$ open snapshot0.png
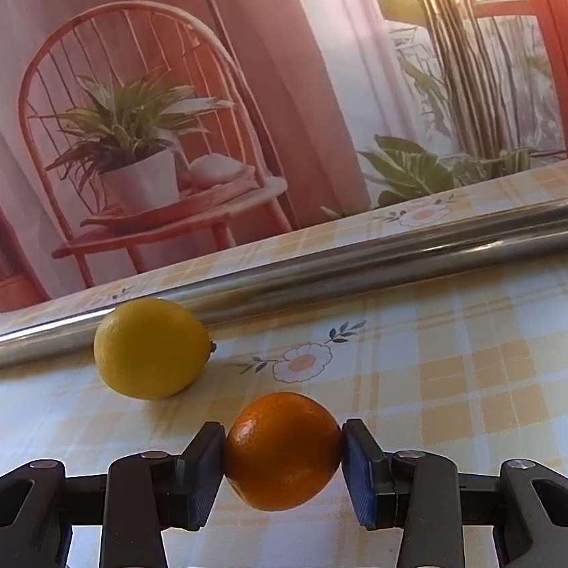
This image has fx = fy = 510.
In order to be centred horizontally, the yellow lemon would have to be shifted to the right.
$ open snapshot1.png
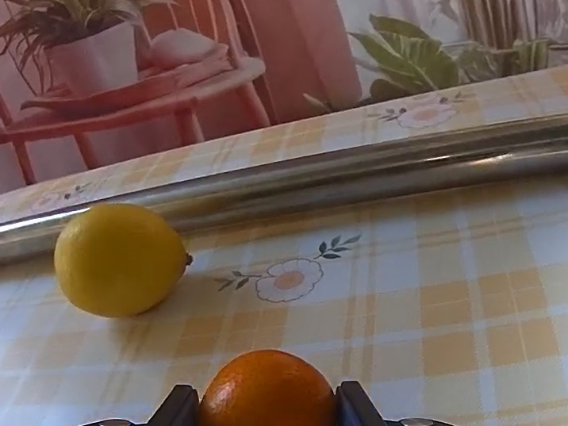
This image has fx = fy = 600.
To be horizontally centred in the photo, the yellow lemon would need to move right.
